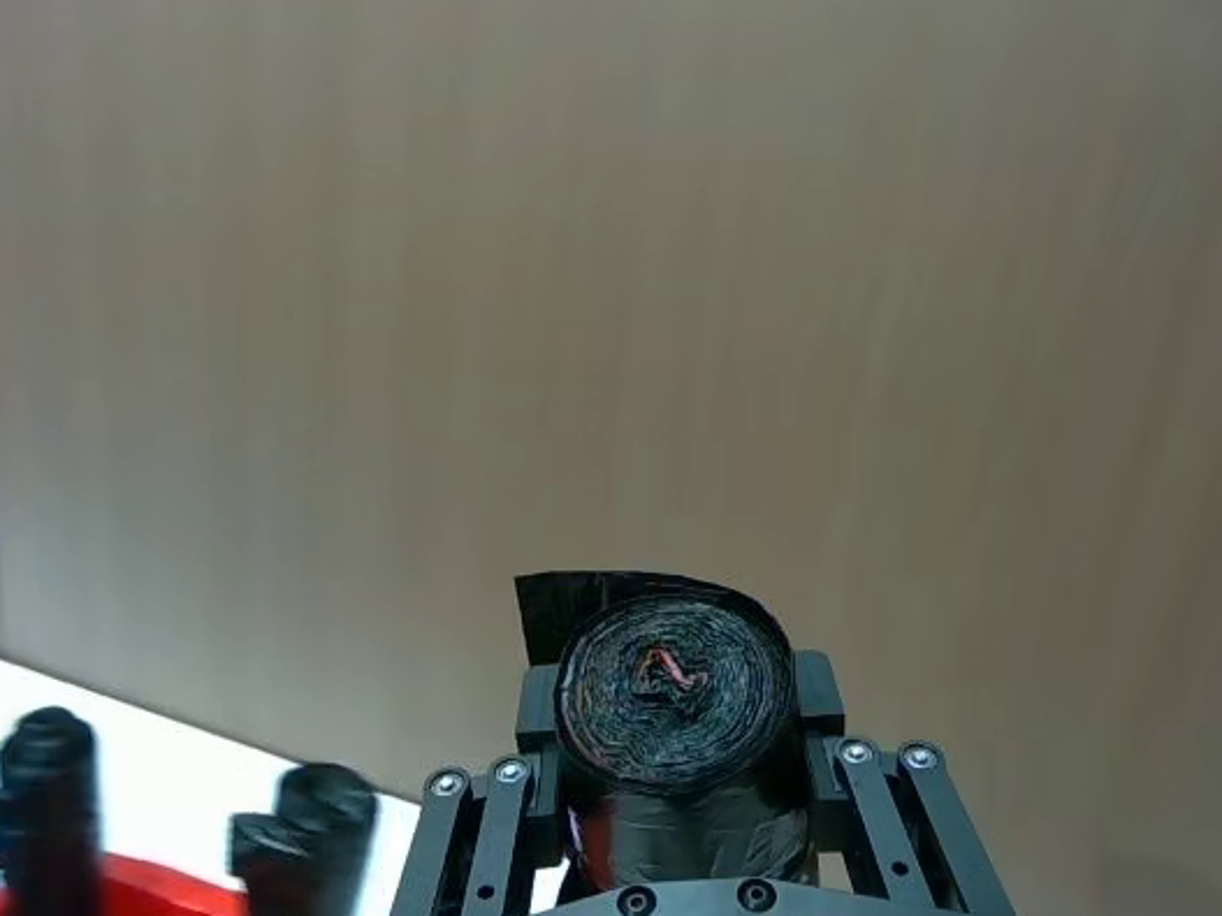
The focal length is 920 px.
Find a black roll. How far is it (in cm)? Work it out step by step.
Pixel: (678, 740)
Opposite edges: (559, 736), (792, 716)
Span in pixels = sqrt((792 - 559)^2 + (736 - 716)^2) = 234 px
Actual span: about 3.6 cm
Distance = focal length * actual span / span in pixels = 920 * 3.6 / 234 = 14.2 cm
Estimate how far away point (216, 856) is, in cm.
51.6
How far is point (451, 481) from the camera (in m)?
0.512
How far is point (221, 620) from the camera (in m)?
0.586
